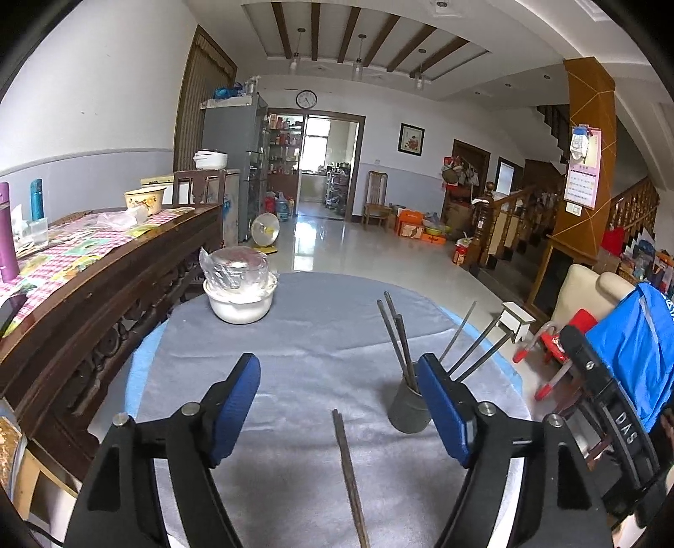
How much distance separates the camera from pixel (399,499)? Close to 10.3 inches.
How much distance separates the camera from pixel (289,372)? Close to 18.6 inches.
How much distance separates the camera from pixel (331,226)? Close to 165.0 inches.
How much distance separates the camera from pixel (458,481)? Close to 11.1 inches.
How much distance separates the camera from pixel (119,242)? Close to 16.7 inches.
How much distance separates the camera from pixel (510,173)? Close to 172.9 inches.
